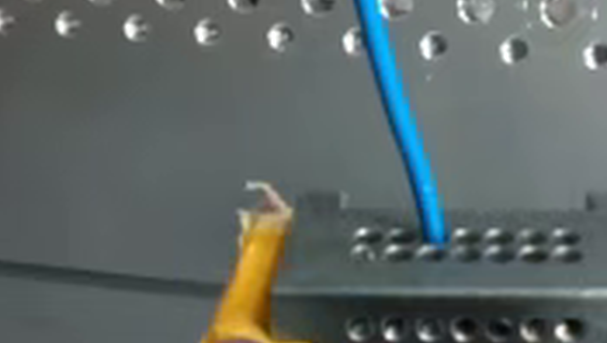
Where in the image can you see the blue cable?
(372,8)

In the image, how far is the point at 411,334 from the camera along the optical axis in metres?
0.110

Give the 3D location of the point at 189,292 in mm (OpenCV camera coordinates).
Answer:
(-31, 33, 291)

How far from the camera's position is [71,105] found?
0.293 meters

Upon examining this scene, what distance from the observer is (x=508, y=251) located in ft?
0.366

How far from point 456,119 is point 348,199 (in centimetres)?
3.6

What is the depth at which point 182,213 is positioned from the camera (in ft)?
0.940

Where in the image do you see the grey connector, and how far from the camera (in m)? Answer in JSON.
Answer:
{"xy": [459, 268], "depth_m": 0.110}

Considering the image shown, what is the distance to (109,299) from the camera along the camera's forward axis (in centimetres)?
30.1

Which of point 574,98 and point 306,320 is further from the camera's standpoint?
point 574,98

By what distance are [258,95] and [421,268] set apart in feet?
0.539

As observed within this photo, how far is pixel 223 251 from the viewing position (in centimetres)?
28.4

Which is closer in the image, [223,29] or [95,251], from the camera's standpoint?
[223,29]

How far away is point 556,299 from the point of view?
10.4 centimetres

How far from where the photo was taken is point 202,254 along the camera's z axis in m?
0.287

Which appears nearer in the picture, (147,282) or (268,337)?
(268,337)

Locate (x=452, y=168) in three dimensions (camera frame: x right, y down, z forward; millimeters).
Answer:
(37, -1, 254)
